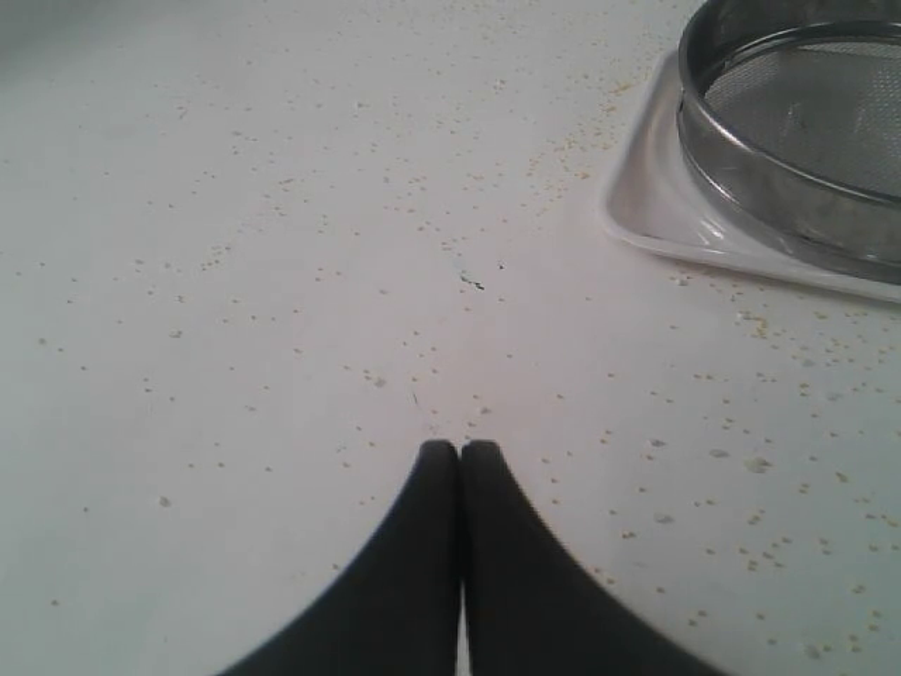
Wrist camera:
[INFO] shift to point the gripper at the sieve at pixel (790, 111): 178mm right, 39mm up
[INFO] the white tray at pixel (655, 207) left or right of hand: right
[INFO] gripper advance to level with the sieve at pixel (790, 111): 280mm
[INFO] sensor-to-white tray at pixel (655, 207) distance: 344mm
